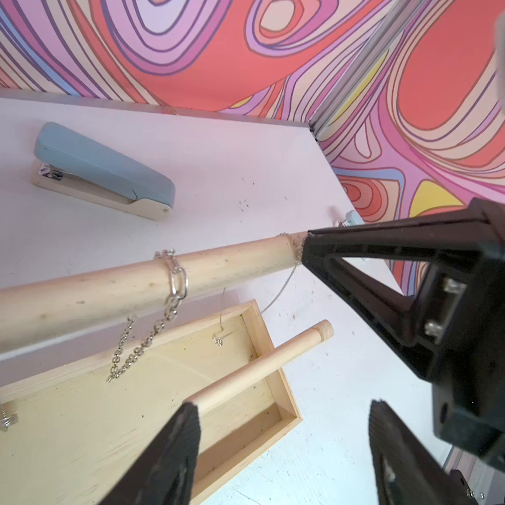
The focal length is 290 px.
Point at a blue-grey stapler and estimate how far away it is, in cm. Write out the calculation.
Location: (104, 173)
Edges: (95, 203), (113, 149)
Apparent size = √((113 - 95)² + (203 - 149)²) = 57 px
True size ≈ 6.8 cm
Depth = focal length · true size / apparent size = 290 · 6.8 / 57 = 34.6 cm
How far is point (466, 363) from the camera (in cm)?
12.4
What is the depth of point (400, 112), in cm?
65.3
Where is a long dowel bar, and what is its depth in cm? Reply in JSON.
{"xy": [46, 304], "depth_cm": 8.8}
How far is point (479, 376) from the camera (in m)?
0.115
